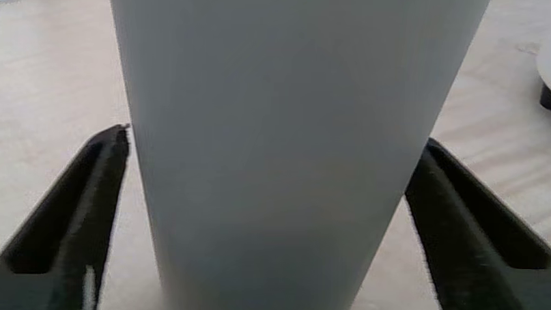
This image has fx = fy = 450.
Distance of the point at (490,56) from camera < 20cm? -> no
